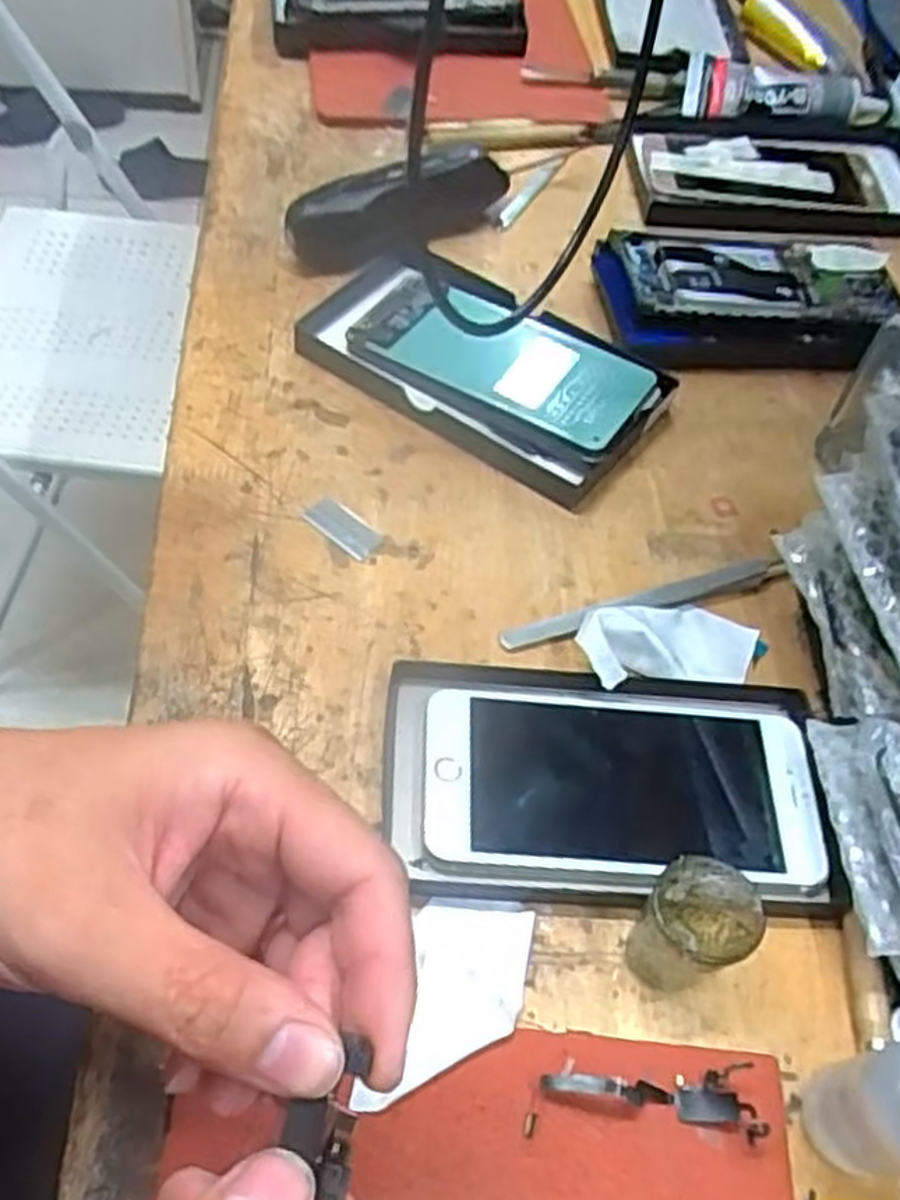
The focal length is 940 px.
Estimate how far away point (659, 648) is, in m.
0.41
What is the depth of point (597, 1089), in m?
0.31
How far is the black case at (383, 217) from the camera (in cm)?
56.0
